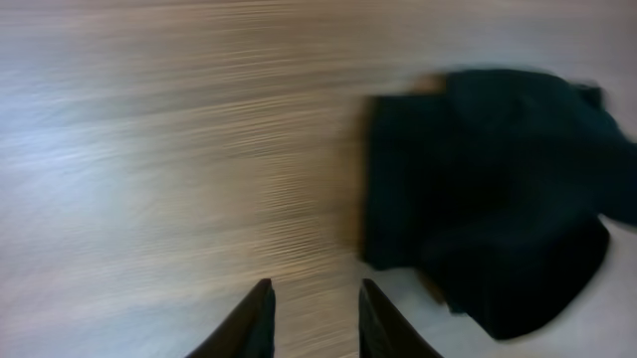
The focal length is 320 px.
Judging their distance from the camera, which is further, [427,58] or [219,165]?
[427,58]

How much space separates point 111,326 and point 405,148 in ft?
0.810

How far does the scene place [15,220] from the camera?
0.658 feet

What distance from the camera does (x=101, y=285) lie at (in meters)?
0.219

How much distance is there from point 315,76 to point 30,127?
0.614 ft

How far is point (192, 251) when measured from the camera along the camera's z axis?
0.769ft

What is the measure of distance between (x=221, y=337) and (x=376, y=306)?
0.034 metres

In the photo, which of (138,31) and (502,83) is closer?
(138,31)

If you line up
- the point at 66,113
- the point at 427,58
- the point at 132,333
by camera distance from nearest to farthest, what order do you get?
the point at 66,113 → the point at 132,333 → the point at 427,58

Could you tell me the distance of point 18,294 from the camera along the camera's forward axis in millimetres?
206

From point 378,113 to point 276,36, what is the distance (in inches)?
3.86

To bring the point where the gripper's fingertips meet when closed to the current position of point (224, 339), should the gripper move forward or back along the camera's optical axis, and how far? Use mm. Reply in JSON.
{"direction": "back", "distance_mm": 34}

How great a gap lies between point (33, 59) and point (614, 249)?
0.566 m

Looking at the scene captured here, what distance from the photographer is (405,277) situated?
291mm

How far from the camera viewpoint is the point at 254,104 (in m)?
0.234

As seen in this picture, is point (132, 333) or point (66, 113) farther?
point (132, 333)

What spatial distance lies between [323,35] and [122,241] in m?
0.206

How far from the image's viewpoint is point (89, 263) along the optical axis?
8.49 inches

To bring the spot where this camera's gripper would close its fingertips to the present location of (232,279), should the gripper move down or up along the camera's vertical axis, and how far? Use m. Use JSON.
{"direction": "down", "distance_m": 0.043}

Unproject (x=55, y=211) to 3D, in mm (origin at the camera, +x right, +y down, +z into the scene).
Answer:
(-170, 20, 206)

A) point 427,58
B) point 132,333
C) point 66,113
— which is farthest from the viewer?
point 427,58

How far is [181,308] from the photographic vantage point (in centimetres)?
23.7

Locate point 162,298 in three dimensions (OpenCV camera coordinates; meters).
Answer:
(-0.113, 0.086, 0.232)

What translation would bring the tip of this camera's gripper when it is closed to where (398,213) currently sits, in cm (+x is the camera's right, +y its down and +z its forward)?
(6.2, -0.8, 15.2)

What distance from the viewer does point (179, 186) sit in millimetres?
226

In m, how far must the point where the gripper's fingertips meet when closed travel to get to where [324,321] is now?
0.198

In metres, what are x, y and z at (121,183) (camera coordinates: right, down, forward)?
(-0.132, 0.003, 0.215)
